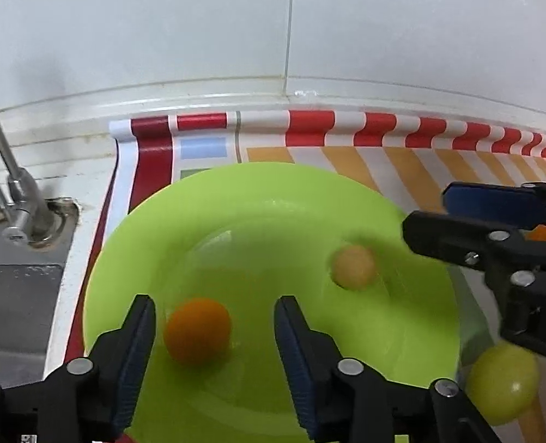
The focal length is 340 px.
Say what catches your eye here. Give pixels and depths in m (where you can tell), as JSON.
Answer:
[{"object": "yellow-green fruit", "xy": [502, 383]}, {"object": "lime green plate", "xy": [273, 231], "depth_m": 0.228}, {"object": "tan round fruit", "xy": [352, 267], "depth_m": 0.192}, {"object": "orange fruit", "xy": [198, 330], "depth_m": 0.148}]

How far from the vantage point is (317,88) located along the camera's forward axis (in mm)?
295

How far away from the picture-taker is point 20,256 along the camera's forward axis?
213 mm

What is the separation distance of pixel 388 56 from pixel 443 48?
0.223 feet

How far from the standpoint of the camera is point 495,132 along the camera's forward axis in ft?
1.098

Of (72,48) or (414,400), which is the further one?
(72,48)

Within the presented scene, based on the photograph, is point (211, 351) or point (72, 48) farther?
point (72, 48)

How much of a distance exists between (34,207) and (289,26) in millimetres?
252

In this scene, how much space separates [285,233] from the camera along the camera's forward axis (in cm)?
22.8

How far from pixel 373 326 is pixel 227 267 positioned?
97 millimetres

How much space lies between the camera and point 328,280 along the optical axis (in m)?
0.207

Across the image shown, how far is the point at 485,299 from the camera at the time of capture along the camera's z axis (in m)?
0.212

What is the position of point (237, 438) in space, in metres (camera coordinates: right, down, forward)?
(-0.012, 0.100, 0.131)

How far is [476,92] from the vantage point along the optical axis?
324 mm

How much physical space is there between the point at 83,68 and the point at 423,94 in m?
0.334

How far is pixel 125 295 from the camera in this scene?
0.172 meters

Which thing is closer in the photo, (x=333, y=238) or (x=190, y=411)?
(x=190, y=411)

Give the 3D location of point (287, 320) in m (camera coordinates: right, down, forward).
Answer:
(0.005, 0.032, 0.104)
